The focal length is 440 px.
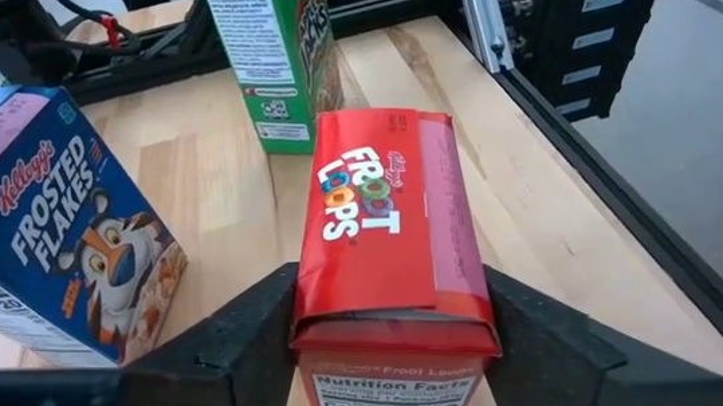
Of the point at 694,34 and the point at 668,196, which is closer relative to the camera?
the point at 668,196

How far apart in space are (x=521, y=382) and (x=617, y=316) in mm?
159

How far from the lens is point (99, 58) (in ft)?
1.27

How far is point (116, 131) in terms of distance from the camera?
0.35 metres

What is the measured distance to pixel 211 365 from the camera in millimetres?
58

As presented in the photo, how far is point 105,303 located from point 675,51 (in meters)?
2.07

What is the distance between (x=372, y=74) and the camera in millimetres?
361

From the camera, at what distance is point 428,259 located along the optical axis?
0.09 m

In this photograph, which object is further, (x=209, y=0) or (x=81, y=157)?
(x=209, y=0)

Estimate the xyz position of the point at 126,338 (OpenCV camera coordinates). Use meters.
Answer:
(-0.110, 0.064, 0.198)

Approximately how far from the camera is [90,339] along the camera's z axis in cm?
17.8

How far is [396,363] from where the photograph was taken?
88 millimetres

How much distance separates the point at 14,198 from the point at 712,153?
1679 mm

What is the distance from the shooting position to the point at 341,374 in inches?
3.69

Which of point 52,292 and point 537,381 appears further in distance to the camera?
point 52,292

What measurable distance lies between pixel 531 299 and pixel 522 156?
215mm

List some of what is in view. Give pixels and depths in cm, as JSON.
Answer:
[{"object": "red cereal box", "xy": [385, 233], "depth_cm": 9.2}, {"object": "blue cereal box", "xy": [40, 233], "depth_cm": 15.4}]

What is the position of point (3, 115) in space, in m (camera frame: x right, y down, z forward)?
(-0.128, -0.031, 0.149)
